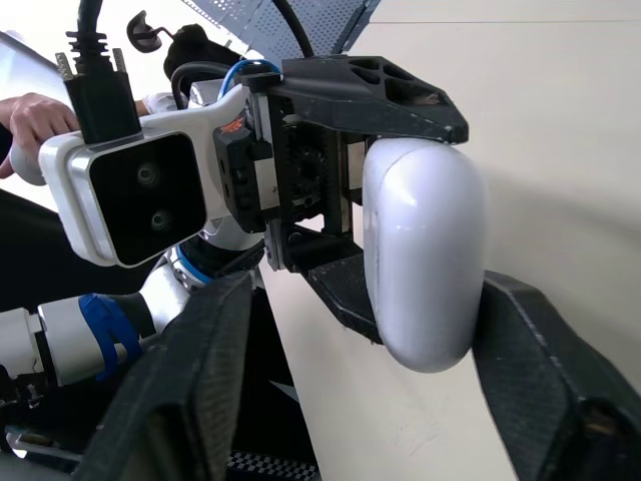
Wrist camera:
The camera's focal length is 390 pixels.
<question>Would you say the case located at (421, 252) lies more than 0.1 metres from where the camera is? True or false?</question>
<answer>false</answer>
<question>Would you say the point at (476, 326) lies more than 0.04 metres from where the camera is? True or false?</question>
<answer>true</answer>
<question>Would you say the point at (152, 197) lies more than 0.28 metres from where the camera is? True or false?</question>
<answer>false</answer>
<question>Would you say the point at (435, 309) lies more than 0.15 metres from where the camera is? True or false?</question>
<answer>false</answer>
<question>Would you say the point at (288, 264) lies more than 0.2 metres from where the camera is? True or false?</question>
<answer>false</answer>
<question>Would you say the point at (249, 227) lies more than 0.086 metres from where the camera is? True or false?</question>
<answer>true</answer>
